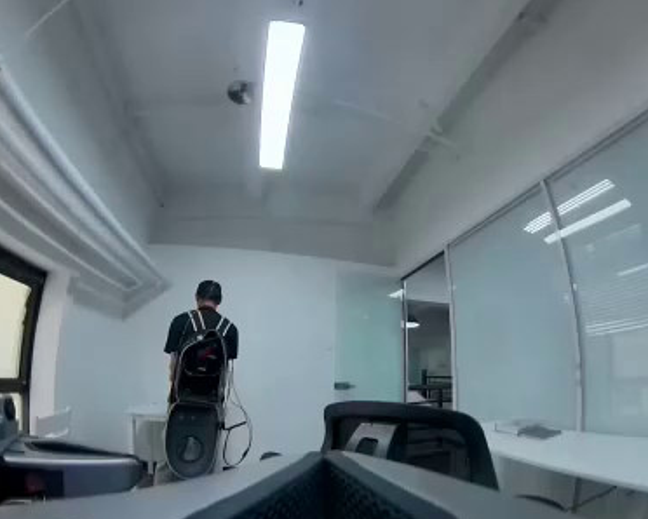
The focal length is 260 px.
The point at (499, 354) is how far from the camera, in m? Roughly 1.6 m
Quick sanity check: the point at (518, 274) more than 1.2 m out from the camera? Yes
Depth estimate for the point at (542, 340), please. [m] Roughly 1.3 m
Between the point at (189, 350) and the point at (502, 213), how much farther out is the latter, in m? Roughly 0.4 m
Depth-wise, the point at (546, 255) or the point at (465, 352): which comes first? The point at (546, 255)
Distance, the point at (189, 350) to the point at (499, 354), in m? Roughly 2.1 m
Report the point-to-point distance between the point at (502, 213) and the point at (465, 352). [m] Roughly 1.2 m
